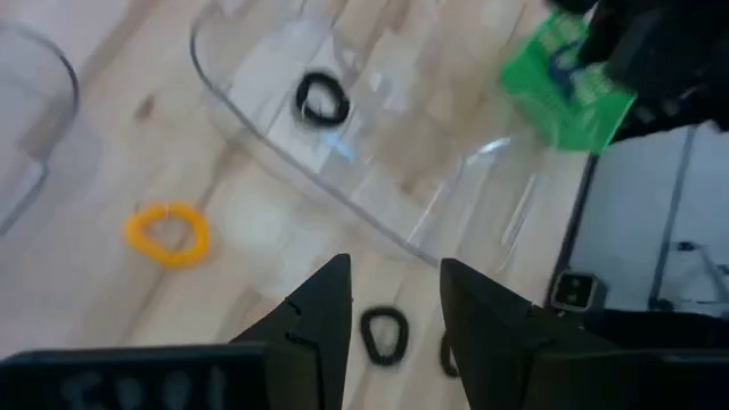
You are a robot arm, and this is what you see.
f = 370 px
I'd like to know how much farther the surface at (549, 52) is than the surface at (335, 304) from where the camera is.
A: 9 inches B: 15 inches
B
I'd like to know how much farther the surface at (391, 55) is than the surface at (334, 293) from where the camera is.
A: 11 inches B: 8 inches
A
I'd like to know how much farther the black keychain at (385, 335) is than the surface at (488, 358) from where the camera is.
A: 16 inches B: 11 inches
B
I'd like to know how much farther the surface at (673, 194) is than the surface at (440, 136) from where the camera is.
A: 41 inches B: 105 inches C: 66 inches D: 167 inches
C
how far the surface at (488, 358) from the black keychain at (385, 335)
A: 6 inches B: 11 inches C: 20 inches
B
